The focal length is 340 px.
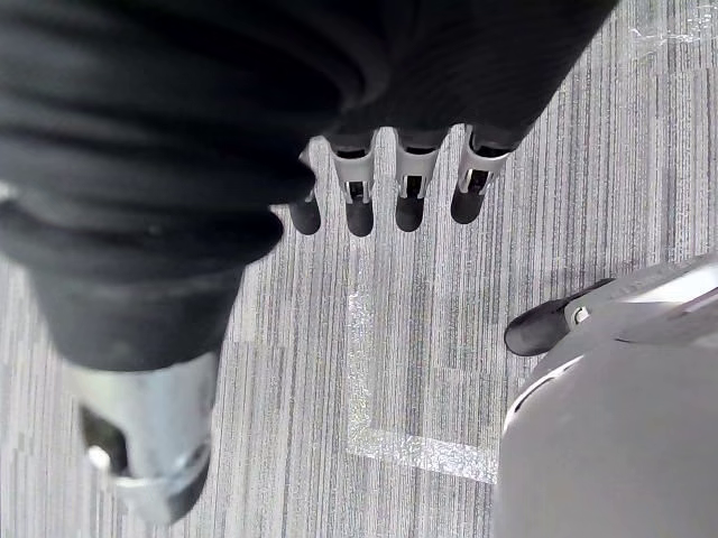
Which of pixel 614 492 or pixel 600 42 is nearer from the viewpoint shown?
pixel 614 492

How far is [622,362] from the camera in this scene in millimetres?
144

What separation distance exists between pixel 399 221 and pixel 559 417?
0.11 m

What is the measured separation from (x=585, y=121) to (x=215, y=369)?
66.5 cm

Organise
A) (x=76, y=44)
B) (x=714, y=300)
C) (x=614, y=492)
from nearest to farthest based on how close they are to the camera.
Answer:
(x=76, y=44) < (x=614, y=492) < (x=714, y=300)

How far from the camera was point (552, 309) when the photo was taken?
1.491 feet

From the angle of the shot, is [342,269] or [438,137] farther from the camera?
[342,269]

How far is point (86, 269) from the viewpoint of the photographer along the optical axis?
0.173 ft

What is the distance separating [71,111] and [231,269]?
32 millimetres

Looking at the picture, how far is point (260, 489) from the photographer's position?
73.5cm

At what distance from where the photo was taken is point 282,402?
72.5cm

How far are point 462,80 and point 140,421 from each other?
95 millimetres

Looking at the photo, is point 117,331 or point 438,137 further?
point 438,137

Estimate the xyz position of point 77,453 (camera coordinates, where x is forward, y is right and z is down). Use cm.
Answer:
(98.9, -80.1, 50.5)

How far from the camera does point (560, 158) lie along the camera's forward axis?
21.30 inches

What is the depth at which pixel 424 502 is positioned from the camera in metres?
0.59

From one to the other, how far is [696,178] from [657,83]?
0.512 feet

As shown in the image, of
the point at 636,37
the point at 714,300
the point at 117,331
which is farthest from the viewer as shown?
the point at 636,37

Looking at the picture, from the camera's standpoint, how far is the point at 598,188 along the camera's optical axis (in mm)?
519

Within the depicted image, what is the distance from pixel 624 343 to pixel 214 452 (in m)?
0.86

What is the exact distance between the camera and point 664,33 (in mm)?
494

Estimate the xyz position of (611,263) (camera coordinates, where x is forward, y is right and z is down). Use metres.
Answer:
(0.506, 0.392, -0.027)

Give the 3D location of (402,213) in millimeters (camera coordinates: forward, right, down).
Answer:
(171, 26, -35)
